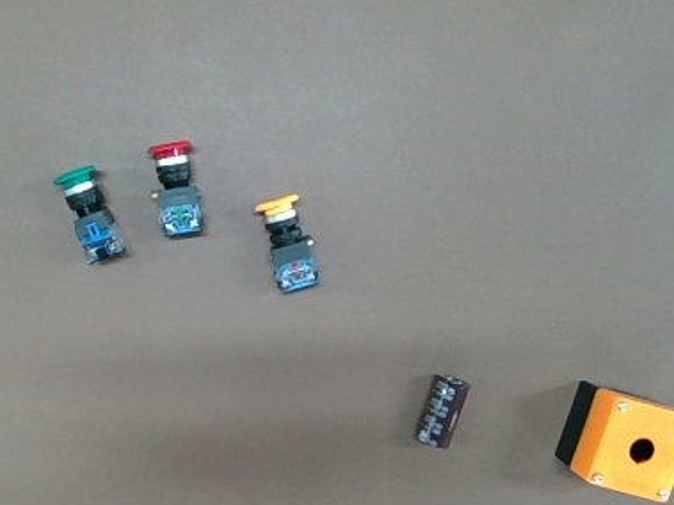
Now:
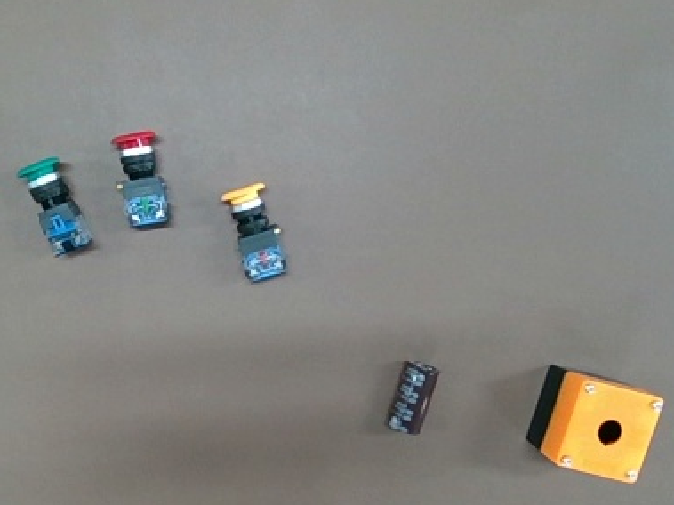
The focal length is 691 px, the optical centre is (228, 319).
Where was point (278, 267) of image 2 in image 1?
[310, 278]
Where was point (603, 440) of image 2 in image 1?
[635, 458]
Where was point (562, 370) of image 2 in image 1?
[594, 387]
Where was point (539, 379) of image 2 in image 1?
[570, 395]
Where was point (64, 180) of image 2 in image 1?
[100, 188]
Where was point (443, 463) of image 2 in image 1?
[471, 477]
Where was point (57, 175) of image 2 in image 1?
[93, 183]
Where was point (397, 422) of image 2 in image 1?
[426, 435]
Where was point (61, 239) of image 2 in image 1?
[95, 246]
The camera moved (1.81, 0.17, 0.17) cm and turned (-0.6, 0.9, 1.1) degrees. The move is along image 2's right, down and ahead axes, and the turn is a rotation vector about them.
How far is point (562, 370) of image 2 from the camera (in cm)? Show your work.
In image 1: (594, 387)
Lens distortion: small
Without the rotation = (594, 387) rotated by (0.6, -0.9, -1.1) degrees = (581, 372)
Shift in x = 581 - 562 = 19 px
Pixels from centre = 581 - 228 = 353 px
Depth = (focal length * move right - pixels from centre * move ahead) / shift = (691 * 1.81 - 353 * 0.17) / 19 = (1250.71 - 60.01) / 19 = 1190.7 / 19 = 62.7 cm
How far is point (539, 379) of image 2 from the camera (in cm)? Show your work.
In image 1: (570, 395)
Lens distortion: small
Without the rotation = (570, 395) rotated by (0.6, -0.9, -1.1) degrees = (558, 381)
Shift in x = 558 - 539 = 19 px
Pixels from centre = 558 - 228 = 330 px
Depth = (focal length * move right - pixels from centre * move ahead) / shift = (691 * 1.81 - 330 * 0.17) / 19 = (1250.71 - 56.1) / 19 = 1194.61 / 19 = 62.9 cm
